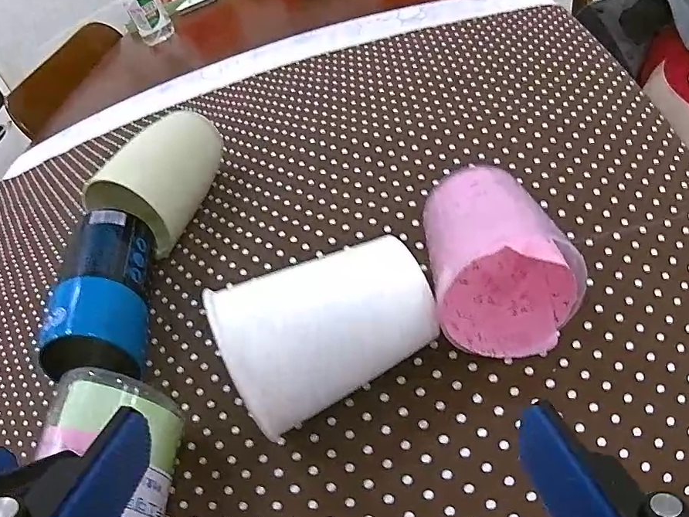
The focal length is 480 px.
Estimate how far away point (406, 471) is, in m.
0.188
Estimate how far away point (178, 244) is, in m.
0.337
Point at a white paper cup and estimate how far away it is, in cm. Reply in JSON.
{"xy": [303, 334], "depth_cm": 18.1}
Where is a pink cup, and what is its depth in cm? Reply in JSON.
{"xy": [509, 275], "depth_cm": 18.1}
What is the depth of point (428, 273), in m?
0.245
